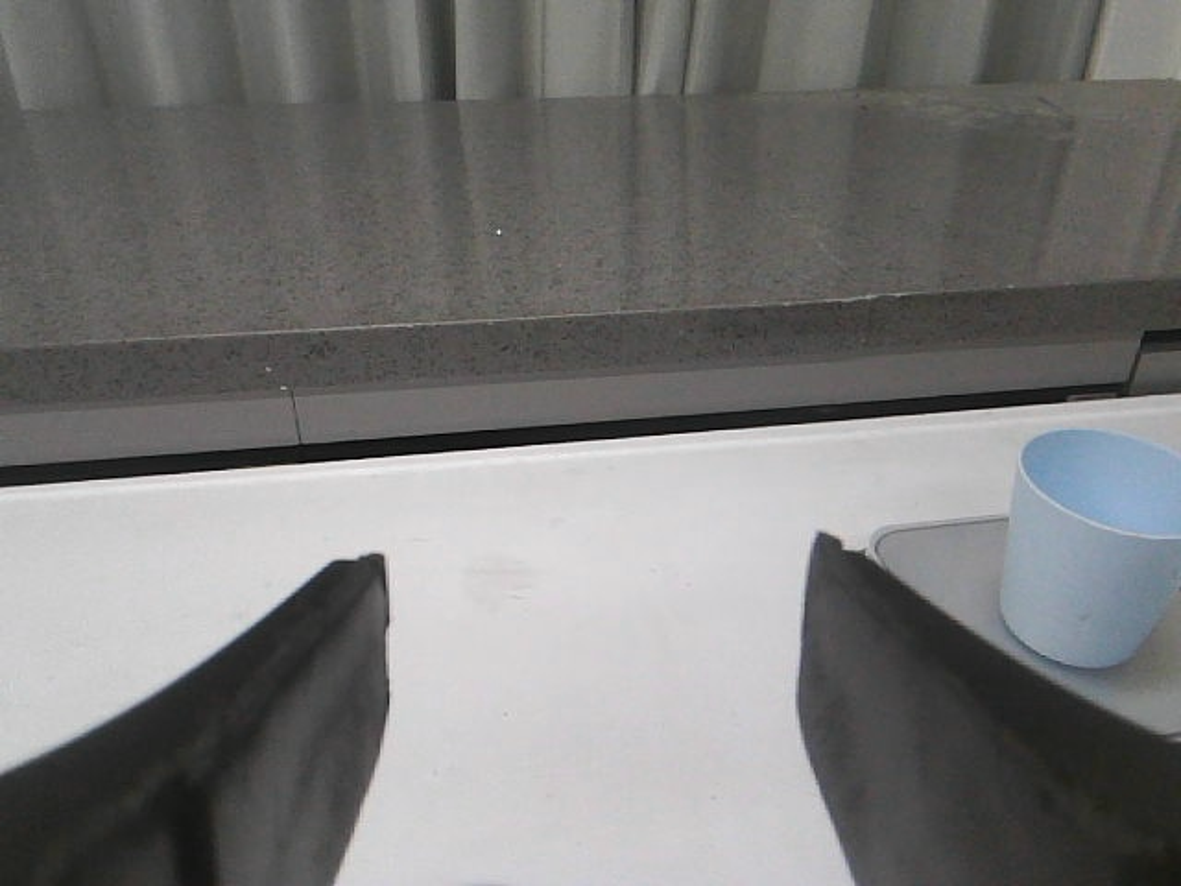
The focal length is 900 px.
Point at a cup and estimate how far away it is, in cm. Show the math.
Location: (1093, 549)
Opposite edges: (1081, 665), (1109, 432)
Span in the image = sqrt((1109 - 1081)^2 + (665 - 432)^2) = 235 px
Physical span ≈ 10.0 cm
Depth = focal length * physical span / span in the image = 900 * 10.0 / 235 = 38.3 cm
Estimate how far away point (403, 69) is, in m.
1.07
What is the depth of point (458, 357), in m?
0.56
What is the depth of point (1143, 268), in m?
0.63
